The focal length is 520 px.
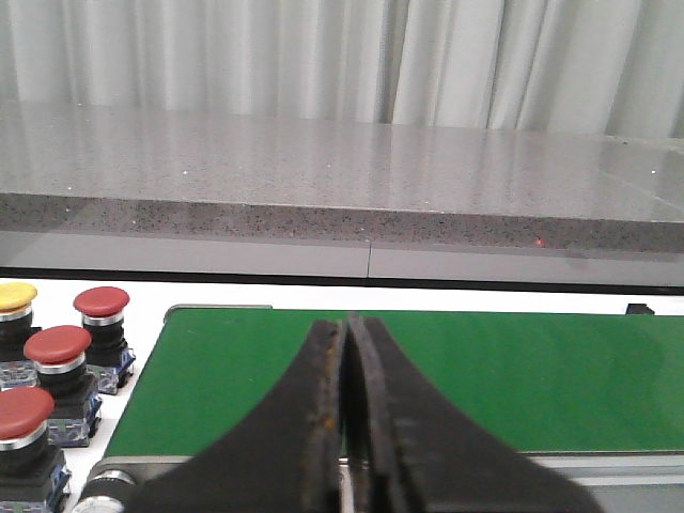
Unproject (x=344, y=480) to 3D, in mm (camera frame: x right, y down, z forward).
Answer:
(0, 74, 158)

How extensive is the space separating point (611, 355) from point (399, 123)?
80.3 cm

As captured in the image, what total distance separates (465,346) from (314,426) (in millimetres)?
317

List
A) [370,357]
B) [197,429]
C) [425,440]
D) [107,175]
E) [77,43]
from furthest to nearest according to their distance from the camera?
[77,43] → [107,175] → [197,429] → [370,357] → [425,440]

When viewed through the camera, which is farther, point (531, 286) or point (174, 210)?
point (531, 286)

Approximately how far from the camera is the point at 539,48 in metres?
1.052

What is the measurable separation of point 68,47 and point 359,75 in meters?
0.564

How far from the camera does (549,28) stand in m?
1.037

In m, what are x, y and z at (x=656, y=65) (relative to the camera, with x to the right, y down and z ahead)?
(0.640, -0.341, 1.078)

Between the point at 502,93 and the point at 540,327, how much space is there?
31.19 inches

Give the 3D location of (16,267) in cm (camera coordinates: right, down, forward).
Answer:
(-36.2, 3.9, 58.6)

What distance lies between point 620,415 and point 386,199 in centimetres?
35.1

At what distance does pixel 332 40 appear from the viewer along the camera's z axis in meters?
1.024

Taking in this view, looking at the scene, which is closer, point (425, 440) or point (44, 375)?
point (425, 440)

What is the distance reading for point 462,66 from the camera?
1.048 m

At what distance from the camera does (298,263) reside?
0.601 metres

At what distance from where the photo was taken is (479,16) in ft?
3.307

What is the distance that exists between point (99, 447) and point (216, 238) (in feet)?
0.864

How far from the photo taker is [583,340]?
0.390m

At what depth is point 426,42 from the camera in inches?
40.52

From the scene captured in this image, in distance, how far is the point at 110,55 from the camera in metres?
1.027

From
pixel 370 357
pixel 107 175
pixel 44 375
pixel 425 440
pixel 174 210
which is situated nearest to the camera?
pixel 425 440
